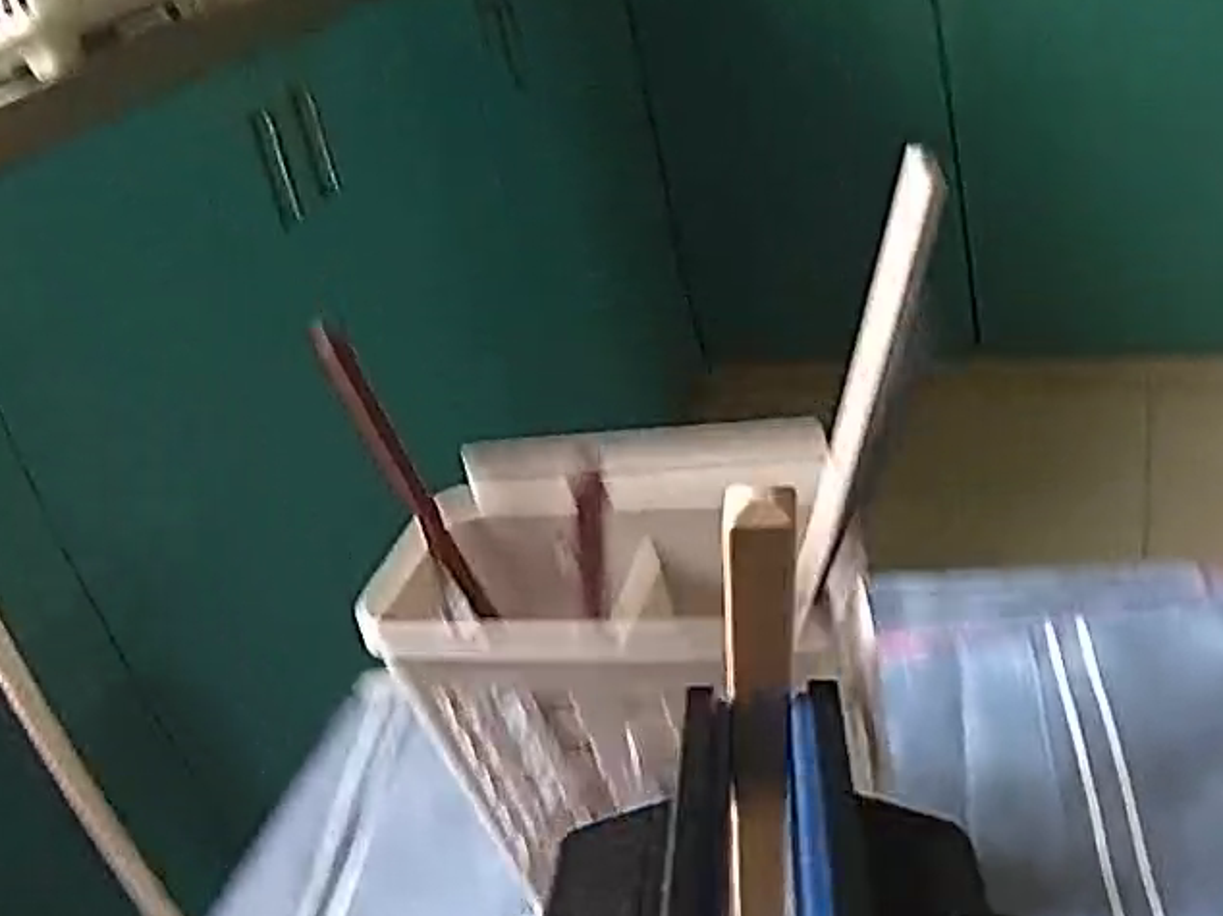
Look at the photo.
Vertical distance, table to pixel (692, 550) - 131 mm.
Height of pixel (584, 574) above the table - 125 mm.
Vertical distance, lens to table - 354 mm.
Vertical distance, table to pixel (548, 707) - 126 mm.
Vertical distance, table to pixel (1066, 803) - 0 mm.
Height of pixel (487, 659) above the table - 146 mm.
